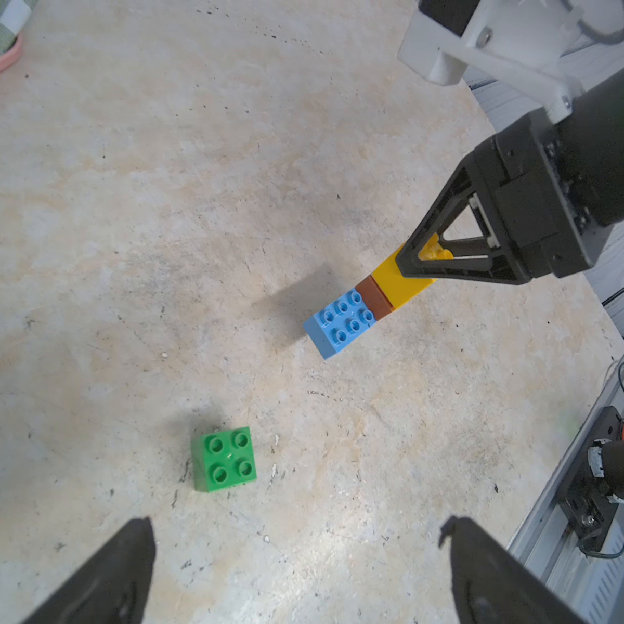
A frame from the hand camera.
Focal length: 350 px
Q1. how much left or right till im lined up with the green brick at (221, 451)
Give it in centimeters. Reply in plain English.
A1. To line the gripper up with the green brick at (221, 451), it needs to move 4.1 centimeters left.

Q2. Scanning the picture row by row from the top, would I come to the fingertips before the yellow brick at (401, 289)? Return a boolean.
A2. False.

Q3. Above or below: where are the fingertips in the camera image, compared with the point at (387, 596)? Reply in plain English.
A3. In the camera image, the fingertips are above the point at (387, 596).

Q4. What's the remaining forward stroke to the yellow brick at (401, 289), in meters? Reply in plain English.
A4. The along-axis distance from the fingertips to the yellow brick at (401, 289) works out to 0.181 meters.

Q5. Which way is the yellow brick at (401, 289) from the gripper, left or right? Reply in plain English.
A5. To line up with the yellow brick at (401, 289), the gripper must shift right.

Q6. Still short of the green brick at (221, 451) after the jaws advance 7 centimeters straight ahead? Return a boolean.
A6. true

